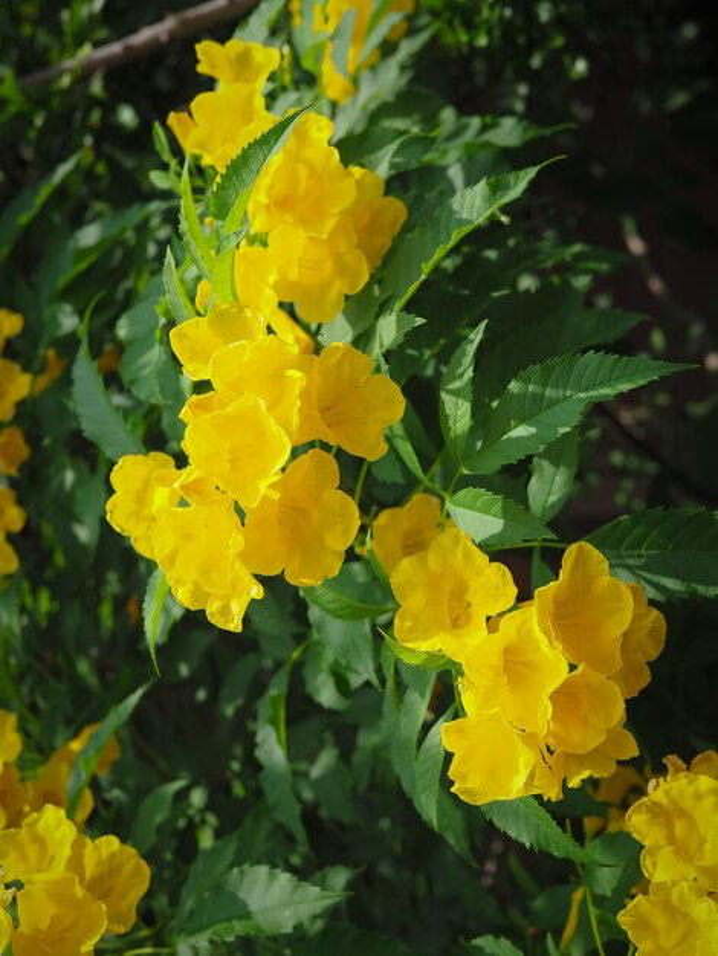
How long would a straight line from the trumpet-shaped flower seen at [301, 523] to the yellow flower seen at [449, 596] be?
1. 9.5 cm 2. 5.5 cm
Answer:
2
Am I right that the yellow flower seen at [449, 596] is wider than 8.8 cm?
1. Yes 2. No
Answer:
2
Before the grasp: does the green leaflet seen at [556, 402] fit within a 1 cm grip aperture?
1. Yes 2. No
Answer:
2
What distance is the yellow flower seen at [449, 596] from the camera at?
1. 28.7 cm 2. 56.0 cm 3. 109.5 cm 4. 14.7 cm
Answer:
2
